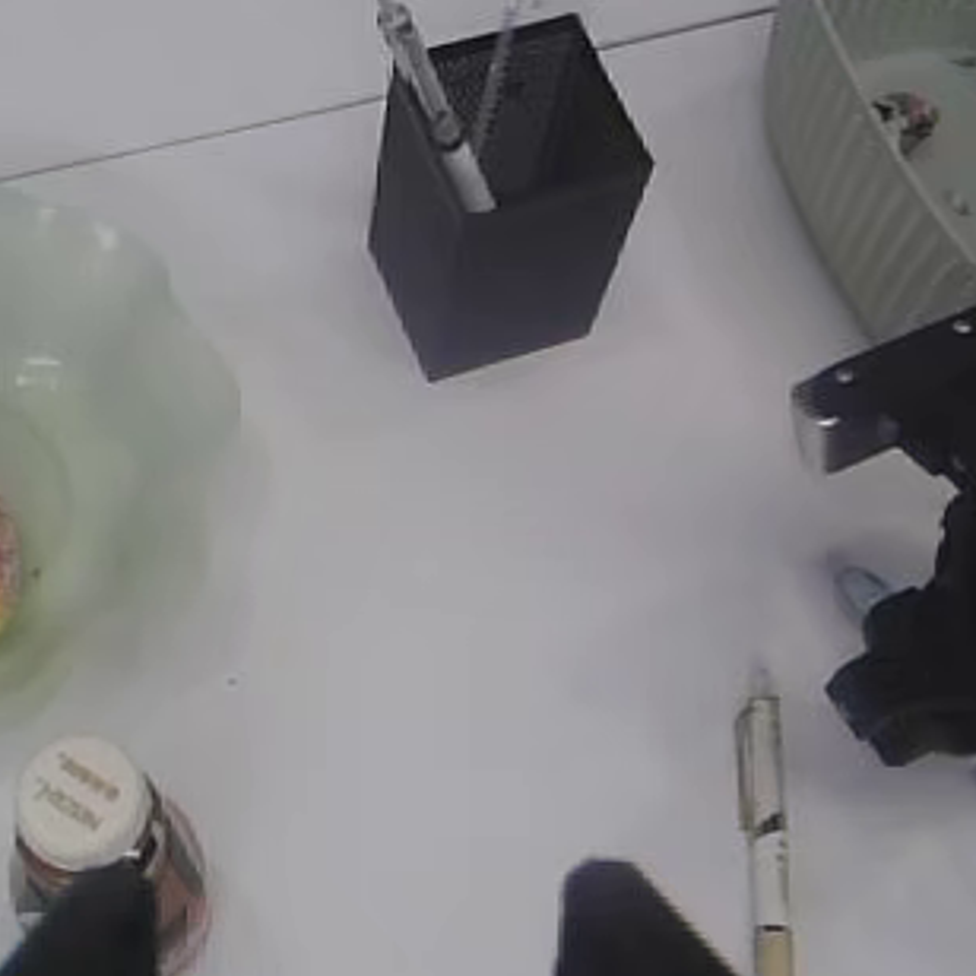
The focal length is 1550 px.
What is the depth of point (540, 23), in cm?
55.4
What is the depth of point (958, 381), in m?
0.446
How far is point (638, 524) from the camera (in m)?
0.600
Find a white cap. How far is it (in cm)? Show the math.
Position in the image: (83, 793)
Opposite edges: (17, 804), (153, 804)
Apparent size = 153 - 17 = 136 px
Real size: about 3.3 cm
Depth = focal length * real size / apparent size = 1550 * 3.3 / 136 = 37.6 cm
